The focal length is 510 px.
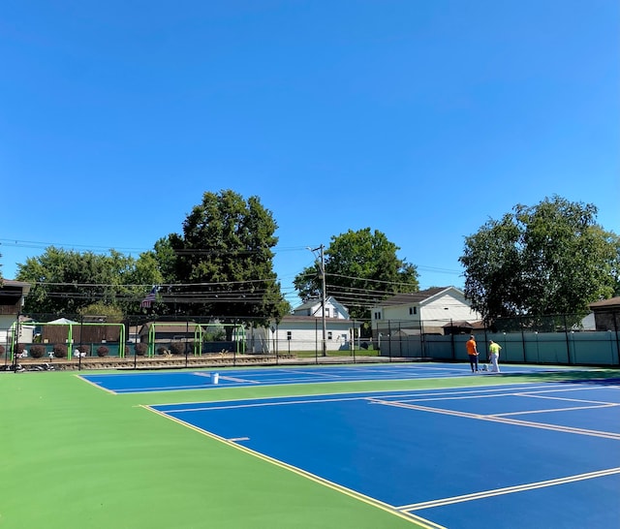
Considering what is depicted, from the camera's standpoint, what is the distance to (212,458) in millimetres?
7230

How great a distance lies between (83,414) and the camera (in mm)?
11641

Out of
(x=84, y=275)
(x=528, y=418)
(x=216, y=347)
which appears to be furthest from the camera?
(x=84, y=275)

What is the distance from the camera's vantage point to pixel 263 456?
7348 millimetres

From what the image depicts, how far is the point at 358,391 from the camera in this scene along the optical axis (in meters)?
16.6

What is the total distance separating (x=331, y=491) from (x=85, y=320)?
39084 millimetres

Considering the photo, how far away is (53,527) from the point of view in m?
4.52

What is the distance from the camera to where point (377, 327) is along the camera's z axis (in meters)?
63.7

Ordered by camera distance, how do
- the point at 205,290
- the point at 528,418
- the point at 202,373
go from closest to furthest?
the point at 528,418, the point at 202,373, the point at 205,290

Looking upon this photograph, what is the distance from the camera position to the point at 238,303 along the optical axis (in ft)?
156

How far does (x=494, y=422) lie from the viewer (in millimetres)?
10219

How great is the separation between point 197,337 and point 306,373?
21511mm

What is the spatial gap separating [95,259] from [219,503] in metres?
67.8

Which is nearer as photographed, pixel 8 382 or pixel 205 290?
pixel 8 382

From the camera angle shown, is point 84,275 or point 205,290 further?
point 84,275

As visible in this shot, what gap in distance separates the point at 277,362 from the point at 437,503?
97.9 feet

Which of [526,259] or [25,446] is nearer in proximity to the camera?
[25,446]

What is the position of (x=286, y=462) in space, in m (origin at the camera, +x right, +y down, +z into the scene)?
(-0.33, 2.72, 6.97)

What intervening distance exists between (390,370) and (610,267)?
29.1m

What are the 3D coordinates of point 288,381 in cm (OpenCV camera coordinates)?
(-92, 493, 2144)

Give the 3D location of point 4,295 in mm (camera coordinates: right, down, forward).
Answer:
(-24740, 2470, 41062)

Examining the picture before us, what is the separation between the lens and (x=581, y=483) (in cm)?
583

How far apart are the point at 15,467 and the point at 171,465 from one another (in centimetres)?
211
